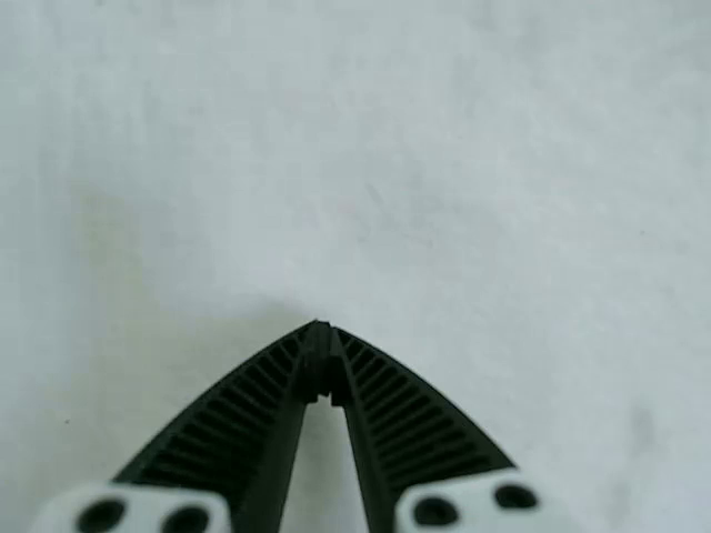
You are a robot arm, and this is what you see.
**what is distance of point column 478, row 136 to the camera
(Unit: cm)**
13.8 centimetres

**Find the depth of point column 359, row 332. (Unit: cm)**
13.9 centimetres

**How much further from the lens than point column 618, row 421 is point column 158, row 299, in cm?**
2.9 centimetres

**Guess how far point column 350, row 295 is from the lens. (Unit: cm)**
14.1 centimetres

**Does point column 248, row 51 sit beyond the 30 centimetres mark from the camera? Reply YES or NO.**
NO

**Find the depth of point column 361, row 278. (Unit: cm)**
14.0 centimetres

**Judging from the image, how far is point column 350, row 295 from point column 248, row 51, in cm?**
8.2 centimetres

